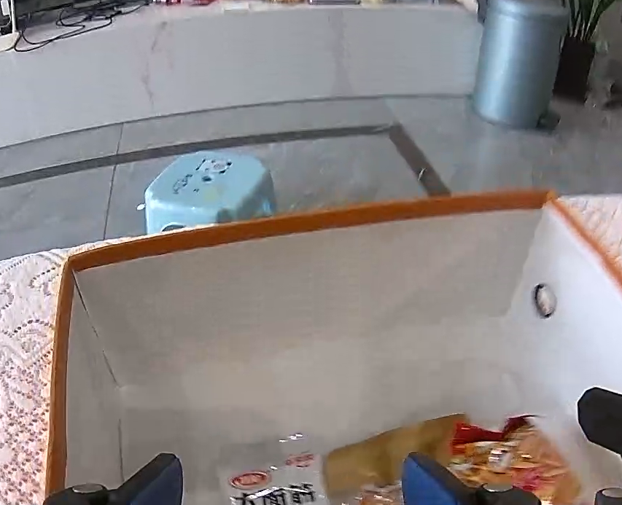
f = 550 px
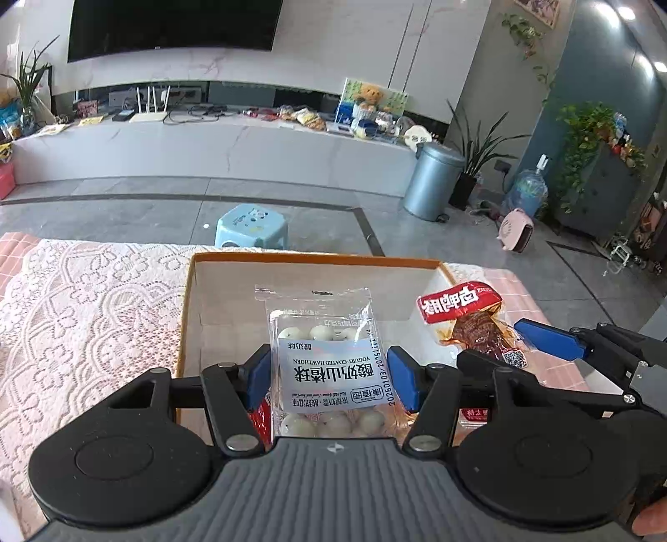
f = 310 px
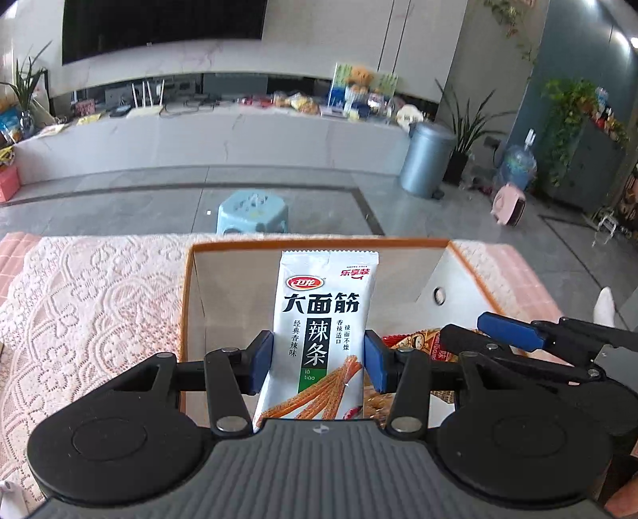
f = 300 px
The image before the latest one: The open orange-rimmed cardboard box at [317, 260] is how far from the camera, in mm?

324

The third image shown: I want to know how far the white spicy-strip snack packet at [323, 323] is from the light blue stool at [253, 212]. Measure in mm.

861

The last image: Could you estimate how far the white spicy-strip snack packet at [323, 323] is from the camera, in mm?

139

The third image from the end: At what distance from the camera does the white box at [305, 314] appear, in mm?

334

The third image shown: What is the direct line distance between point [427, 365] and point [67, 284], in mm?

466

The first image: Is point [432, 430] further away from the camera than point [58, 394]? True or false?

True

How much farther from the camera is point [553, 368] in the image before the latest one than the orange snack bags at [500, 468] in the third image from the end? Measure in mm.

201

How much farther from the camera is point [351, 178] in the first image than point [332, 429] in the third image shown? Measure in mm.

1244

